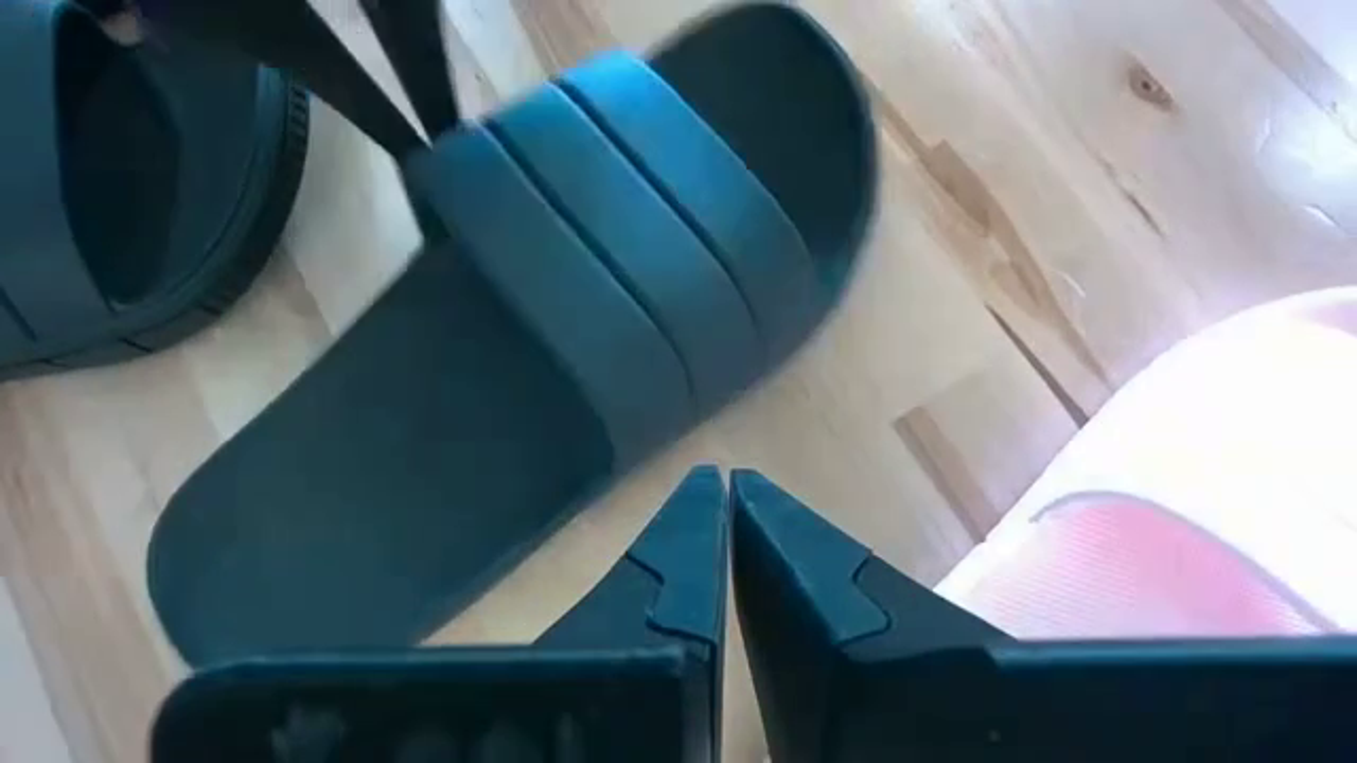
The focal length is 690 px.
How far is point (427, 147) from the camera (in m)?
0.168
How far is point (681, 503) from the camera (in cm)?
8.9
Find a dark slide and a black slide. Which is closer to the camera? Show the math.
Dark slide: at (647, 208), depth ~ 15.7 cm
Black slide: at (153, 130), depth ~ 21.6 cm
Comparison: 15.7 < 21.6
Answer: dark slide
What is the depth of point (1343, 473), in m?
0.139
